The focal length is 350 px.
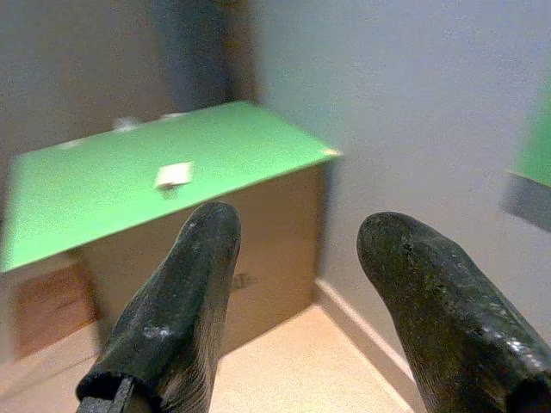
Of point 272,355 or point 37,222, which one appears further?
point 272,355

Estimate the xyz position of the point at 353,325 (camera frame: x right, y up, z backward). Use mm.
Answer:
(193, -306, -869)

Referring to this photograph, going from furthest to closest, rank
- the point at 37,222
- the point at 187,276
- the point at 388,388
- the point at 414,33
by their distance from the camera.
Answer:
the point at 388,388 > the point at 37,222 > the point at 414,33 > the point at 187,276

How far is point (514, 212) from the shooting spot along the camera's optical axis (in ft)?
1.383

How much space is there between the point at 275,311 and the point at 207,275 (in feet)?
2.960

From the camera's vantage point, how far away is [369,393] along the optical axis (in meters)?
0.798

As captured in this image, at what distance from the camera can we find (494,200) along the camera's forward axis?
17.29 inches

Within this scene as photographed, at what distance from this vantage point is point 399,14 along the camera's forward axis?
0.478 m

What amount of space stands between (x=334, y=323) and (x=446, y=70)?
707mm

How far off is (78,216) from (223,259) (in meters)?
0.600

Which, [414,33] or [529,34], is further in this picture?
[414,33]

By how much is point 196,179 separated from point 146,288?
60.2 centimetres

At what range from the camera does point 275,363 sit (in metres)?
0.874

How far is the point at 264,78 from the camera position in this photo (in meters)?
0.882

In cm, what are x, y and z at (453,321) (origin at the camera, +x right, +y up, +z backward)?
(3.1, -2.1, -6.2)

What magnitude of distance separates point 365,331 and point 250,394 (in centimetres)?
30.9

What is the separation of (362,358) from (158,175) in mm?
652

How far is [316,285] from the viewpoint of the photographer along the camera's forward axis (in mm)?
960

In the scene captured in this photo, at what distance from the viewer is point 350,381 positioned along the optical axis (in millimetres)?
823

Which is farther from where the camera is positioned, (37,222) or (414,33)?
(37,222)

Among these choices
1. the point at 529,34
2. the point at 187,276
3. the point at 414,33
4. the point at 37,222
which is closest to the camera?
the point at 187,276

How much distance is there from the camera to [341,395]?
31.45 inches

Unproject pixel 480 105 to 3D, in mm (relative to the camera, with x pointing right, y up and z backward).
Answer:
(247, 119, -419)
